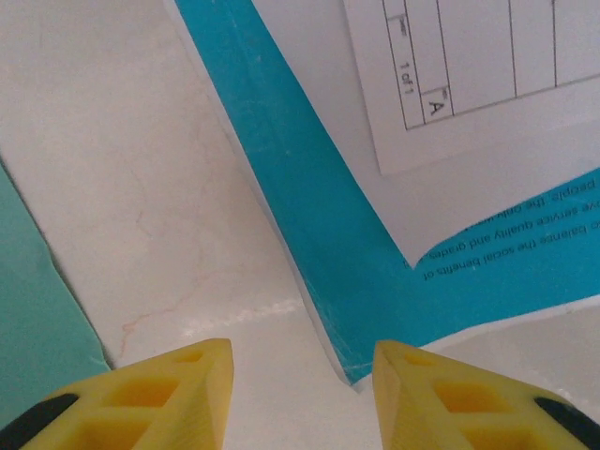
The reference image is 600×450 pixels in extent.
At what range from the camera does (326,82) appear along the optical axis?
9.6 cm

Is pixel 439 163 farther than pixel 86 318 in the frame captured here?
No

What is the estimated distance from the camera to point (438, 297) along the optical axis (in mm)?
118

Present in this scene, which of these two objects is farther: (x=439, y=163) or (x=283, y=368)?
(x=283, y=368)

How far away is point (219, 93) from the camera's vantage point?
0.10 m

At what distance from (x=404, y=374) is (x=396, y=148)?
0.193ft

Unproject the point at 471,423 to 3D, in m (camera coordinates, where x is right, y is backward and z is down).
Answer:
(0.027, -0.058, 0.031)

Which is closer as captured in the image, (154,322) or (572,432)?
(572,432)

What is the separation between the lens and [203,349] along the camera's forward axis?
8.3 cm

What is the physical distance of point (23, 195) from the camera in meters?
0.12

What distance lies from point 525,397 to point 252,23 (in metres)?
0.10

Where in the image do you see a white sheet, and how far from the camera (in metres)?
(469, 84), 0.094 metres

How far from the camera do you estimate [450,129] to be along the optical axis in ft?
0.32

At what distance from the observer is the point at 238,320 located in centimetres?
12.6

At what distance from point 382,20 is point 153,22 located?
0.06m

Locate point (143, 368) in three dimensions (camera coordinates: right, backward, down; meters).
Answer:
(-0.031, -0.073, 0.029)

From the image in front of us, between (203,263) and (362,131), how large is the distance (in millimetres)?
64

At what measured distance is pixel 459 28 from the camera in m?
0.09
